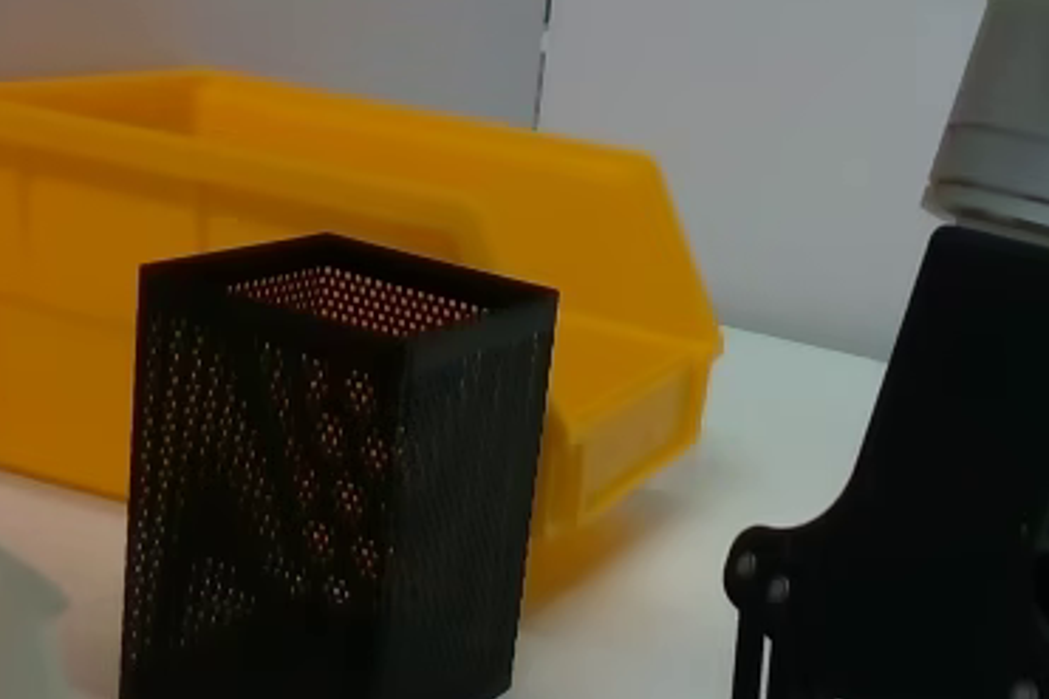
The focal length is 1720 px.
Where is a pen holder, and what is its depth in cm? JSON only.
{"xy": [340, 394], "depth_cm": 37.3}
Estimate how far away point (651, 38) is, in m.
0.89
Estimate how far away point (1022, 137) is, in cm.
29.4
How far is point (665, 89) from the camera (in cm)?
89.5
